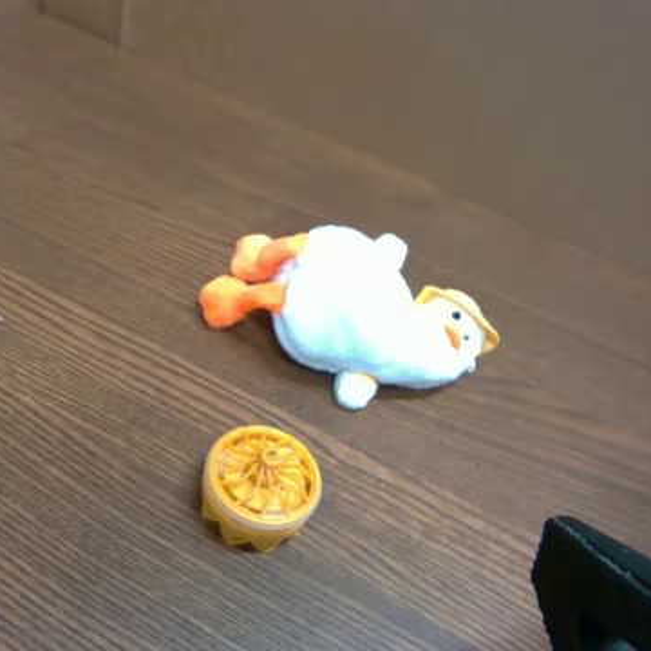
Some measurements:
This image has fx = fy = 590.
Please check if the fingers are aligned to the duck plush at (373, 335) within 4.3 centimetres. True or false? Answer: false
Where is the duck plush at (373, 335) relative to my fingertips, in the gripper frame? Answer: right by 6.3 centimetres, down by 6.8 centimetres, forward by 20.6 centimetres
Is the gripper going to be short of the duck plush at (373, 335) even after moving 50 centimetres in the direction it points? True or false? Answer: false
